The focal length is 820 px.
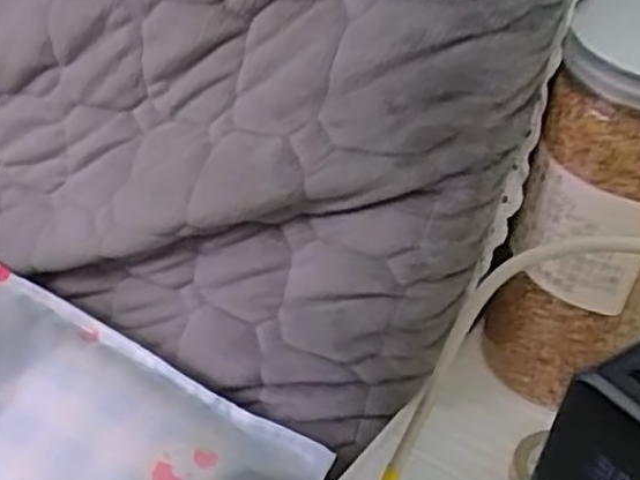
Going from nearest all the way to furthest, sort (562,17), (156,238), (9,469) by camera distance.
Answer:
(562,17) < (9,469) < (156,238)

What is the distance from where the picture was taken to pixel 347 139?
379 mm

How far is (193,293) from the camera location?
0.488m

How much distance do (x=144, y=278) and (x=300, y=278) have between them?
0.402 feet

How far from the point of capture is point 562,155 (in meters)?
0.372

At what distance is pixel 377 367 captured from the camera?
421 mm

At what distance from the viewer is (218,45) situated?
421 mm

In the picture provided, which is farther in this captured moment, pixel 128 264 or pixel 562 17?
pixel 128 264

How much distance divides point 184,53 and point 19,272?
0.200m

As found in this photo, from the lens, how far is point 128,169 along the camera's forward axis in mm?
479

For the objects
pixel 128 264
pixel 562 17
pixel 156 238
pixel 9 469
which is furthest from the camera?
pixel 128 264

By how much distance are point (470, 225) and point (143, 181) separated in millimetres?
187

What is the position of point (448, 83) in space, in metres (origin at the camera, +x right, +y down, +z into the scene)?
(0.051, -0.062, 0.360)

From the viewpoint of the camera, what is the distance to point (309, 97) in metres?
0.390

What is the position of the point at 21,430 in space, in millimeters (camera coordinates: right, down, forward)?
(-165, 105, 428)

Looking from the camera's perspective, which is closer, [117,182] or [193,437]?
[193,437]

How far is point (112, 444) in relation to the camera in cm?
41.4

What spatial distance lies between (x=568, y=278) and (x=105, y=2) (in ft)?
0.888

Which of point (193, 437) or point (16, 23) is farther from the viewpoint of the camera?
point (16, 23)

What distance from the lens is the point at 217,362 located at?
0.478 metres

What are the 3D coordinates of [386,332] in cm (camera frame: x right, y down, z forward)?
(3.2, 4.8, 41.3)

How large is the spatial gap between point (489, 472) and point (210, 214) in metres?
0.190

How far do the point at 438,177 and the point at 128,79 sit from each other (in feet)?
0.620
